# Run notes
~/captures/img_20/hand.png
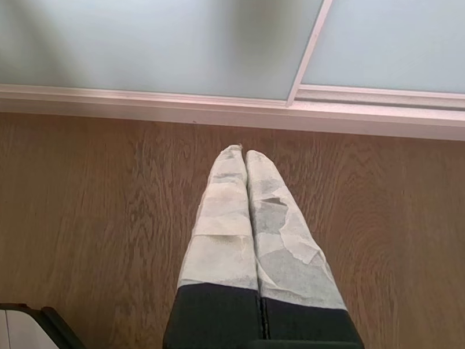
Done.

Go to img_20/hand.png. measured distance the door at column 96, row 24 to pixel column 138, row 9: 8.1 cm
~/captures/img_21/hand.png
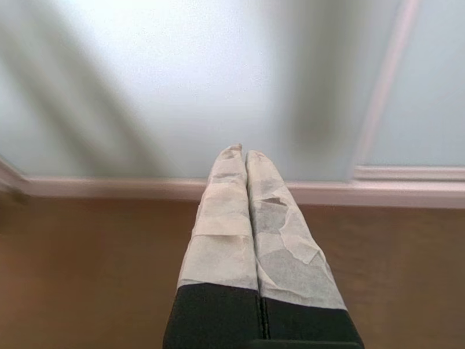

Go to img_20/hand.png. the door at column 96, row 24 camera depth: 57.0 cm
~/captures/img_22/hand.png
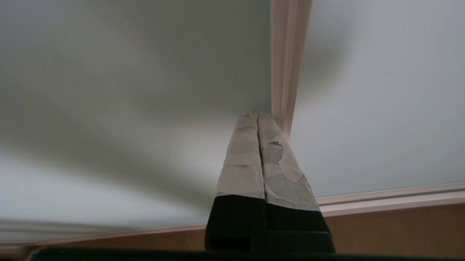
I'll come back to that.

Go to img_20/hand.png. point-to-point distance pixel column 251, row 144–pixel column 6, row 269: 55.3 cm
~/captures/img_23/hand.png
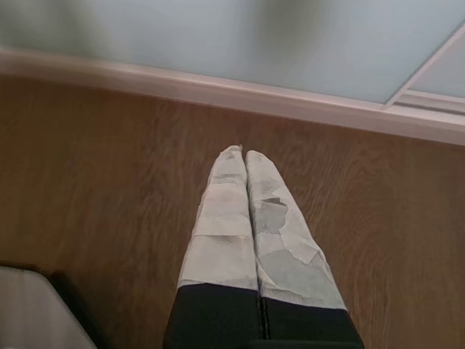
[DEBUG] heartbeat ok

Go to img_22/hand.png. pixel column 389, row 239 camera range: 75.2 cm
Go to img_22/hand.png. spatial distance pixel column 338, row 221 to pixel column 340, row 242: 6.7 cm
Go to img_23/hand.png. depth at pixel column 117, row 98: 82.1 cm
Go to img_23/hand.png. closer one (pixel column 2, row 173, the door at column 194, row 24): the door at column 194, row 24
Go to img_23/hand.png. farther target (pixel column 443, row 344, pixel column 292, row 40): pixel column 443, row 344
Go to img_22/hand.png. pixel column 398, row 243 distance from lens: 74.6 cm
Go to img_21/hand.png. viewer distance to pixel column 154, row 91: 62.0 cm
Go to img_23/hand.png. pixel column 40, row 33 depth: 68.5 cm
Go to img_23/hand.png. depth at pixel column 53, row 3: 60.1 cm
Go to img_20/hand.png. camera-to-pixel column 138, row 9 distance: 54.0 cm
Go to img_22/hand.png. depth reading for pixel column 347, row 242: 75.9 cm
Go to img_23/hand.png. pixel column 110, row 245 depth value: 72.6 cm
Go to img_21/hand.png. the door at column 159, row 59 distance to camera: 55.4 cm
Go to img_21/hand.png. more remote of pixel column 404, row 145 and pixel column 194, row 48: pixel column 404, row 145
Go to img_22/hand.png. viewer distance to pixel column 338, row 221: 78.8 cm
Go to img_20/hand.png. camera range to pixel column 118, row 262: 70.7 cm
